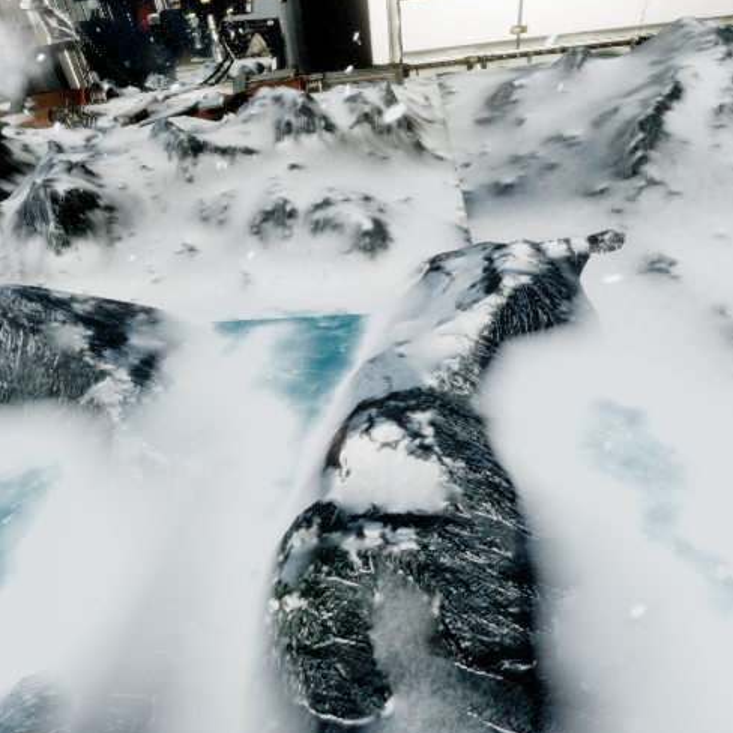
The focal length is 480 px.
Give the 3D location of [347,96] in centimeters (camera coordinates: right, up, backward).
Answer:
(-22, 305, -527)

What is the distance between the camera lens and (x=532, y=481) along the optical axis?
2.42 metres

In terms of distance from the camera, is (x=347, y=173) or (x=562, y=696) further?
(x=347, y=173)

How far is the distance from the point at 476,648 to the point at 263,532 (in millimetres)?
1197

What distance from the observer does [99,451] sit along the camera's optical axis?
9.20 ft

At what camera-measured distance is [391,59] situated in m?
7.66

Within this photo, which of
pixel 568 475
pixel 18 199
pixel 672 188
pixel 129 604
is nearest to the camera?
pixel 129 604

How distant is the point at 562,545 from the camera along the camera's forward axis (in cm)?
208

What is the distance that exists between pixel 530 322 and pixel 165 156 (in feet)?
13.5

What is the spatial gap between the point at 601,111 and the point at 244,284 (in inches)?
159

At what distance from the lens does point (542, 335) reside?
3.20m

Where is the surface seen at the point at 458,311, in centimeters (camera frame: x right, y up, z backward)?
(63, 38, -328)

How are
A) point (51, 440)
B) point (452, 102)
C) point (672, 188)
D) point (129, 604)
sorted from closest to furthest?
point (129, 604) < point (51, 440) < point (672, 188) < point (452, 102)

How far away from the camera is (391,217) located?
445cm

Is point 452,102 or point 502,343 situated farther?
point 452,102

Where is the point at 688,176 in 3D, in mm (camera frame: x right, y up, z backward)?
(2759, 1641, -4101)

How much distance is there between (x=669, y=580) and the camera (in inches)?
81.9

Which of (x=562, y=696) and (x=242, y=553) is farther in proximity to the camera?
(x=242, y=553)

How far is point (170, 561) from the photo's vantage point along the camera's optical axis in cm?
226

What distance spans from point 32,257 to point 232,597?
4043mm

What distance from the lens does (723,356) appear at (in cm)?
293

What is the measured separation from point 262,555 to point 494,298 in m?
2.11

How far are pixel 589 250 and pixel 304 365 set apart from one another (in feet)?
8.09
